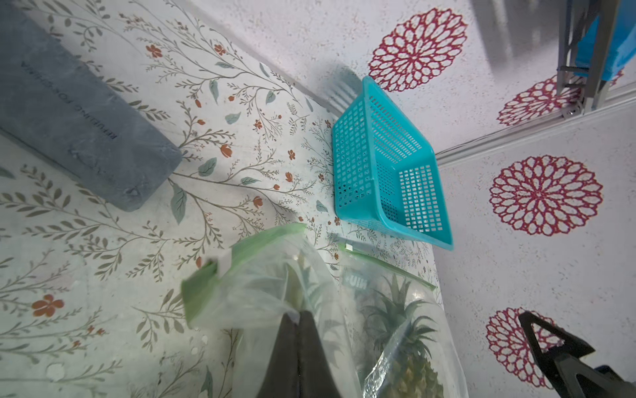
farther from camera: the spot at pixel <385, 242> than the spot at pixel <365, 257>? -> Yes.
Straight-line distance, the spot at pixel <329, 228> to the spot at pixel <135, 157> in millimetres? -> 278
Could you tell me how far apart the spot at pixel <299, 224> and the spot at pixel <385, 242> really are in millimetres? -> 255
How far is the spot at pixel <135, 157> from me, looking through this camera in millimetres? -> 190
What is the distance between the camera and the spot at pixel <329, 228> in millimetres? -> 378
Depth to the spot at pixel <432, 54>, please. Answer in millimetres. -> 418
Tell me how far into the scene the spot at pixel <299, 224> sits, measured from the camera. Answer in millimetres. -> 320
